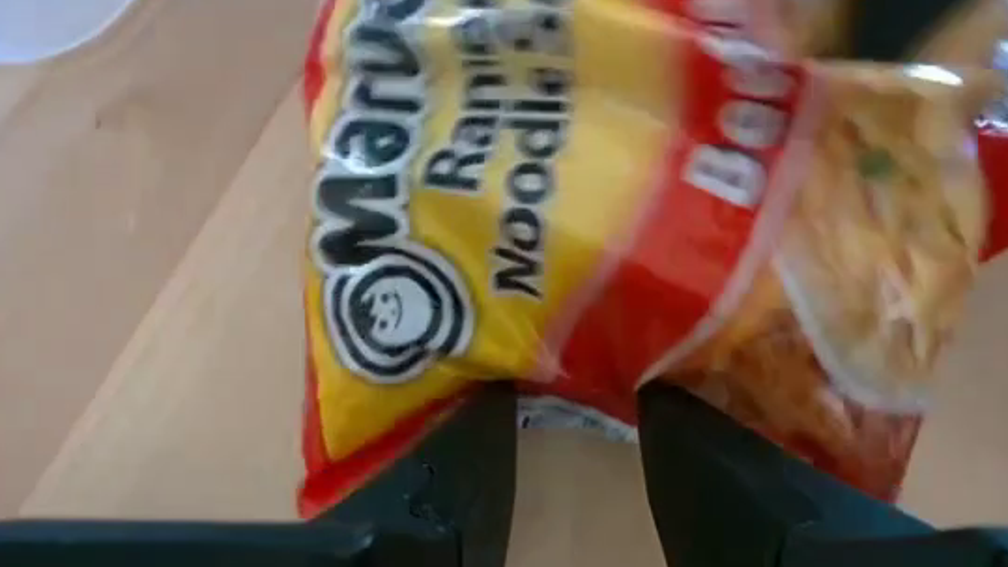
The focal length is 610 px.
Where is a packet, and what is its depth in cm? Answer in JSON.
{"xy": [629, 203], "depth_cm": 8.2}
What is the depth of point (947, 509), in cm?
12.4
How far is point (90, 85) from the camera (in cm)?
13.1
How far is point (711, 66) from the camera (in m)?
0.082
